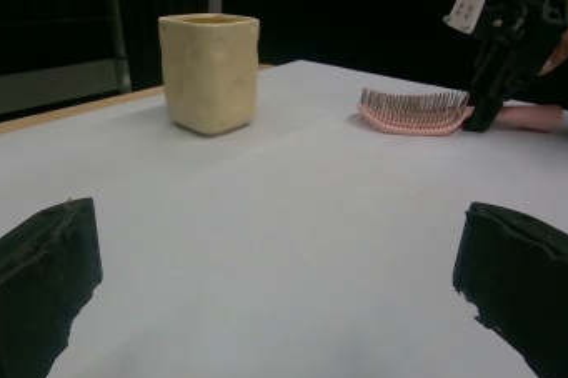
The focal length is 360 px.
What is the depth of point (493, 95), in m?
0.382
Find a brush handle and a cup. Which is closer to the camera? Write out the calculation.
Brush handle: pixel (538, 119), depth ≈ 41.1 cm
Cup: pixel (207, 40), depth ≈ 32.9 cm
Depths: 32.9 < 41.1
Answer: cup
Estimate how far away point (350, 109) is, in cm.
47.7
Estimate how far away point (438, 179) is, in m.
0.319
